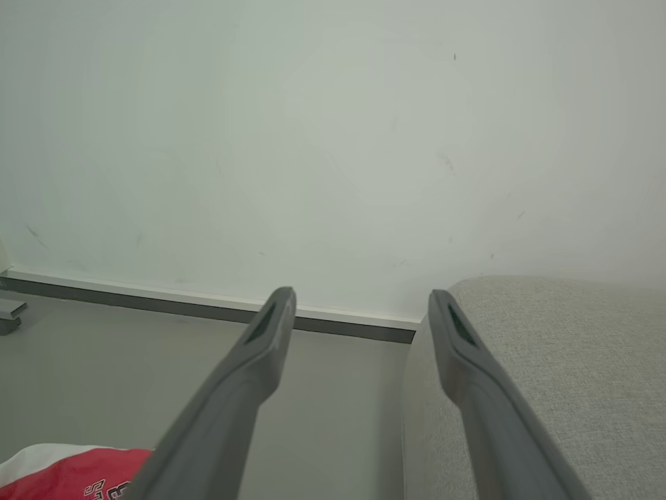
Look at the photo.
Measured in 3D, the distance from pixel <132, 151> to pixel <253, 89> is 27.3 cm.
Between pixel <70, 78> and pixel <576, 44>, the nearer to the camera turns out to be pixel <576, 44>.
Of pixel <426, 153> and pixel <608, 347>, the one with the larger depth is pixel <426, 153>.
